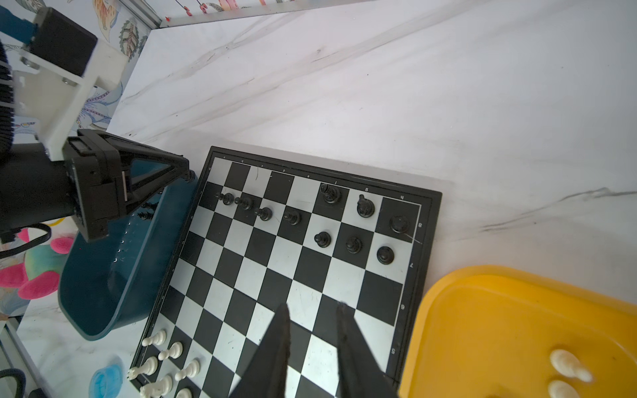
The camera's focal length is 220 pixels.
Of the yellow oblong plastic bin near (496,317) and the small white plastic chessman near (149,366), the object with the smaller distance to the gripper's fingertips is the yellow oblong plastic bin.
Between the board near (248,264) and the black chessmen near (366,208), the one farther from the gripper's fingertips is the board.
